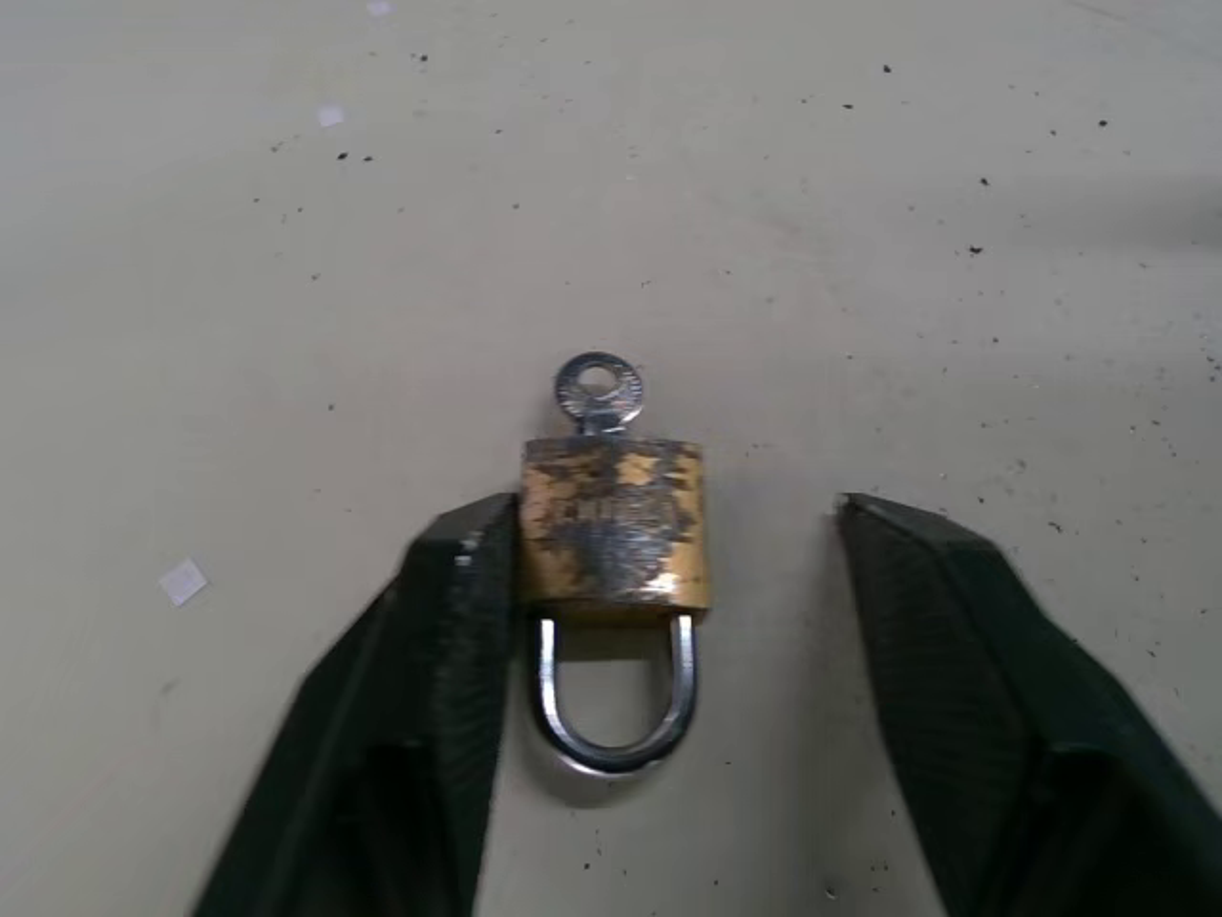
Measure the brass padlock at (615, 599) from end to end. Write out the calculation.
Physical size ~ 5.6 cm
Endpoints: (603, 353), (625, 773)
Size in the image = sqrt((625 - 603)**2 + (773 - 353)**2) = 421 px
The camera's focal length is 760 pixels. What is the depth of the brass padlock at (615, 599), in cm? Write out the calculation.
Distance from the camera = focal length * physical size / size in the image = 760 * 5.6 / 421 = 10.1 cm
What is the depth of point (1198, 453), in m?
0.105
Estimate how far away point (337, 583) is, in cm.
10.4
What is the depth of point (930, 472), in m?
0.107
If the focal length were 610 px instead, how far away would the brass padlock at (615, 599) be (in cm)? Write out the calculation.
Distance from the camera = focal length * physical size / size in the image = 610 * 5.6 / 421 = 8.1 cm
